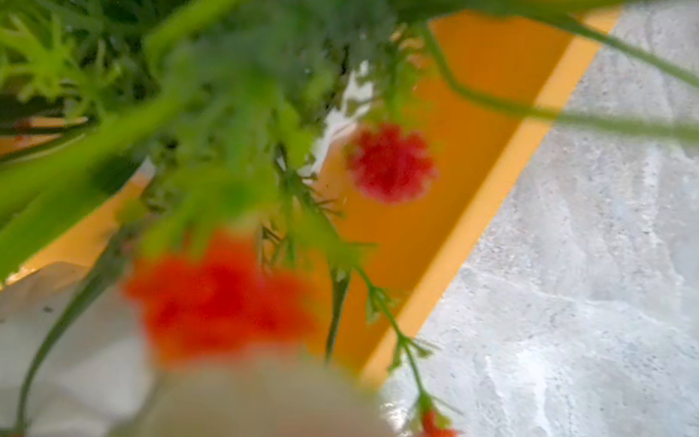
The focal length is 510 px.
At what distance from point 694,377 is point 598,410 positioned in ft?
0.152

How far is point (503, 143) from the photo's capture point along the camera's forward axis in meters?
0.167

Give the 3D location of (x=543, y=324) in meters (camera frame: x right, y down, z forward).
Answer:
(0.087, 0.048, 0.257)

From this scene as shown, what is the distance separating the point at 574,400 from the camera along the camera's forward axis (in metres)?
0.260

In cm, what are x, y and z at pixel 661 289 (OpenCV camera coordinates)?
(14.1, 3.2, 26.7)

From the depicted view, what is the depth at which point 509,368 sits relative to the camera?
25.5cm

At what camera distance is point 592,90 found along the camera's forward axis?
0.261 m

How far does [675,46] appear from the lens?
268mm

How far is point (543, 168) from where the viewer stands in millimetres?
257

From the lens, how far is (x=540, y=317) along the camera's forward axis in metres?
0.257

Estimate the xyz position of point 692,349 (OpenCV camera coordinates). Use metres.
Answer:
(0.156, 0.059, 0.269)

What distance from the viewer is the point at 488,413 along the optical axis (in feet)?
0.831

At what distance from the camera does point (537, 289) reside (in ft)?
0.843
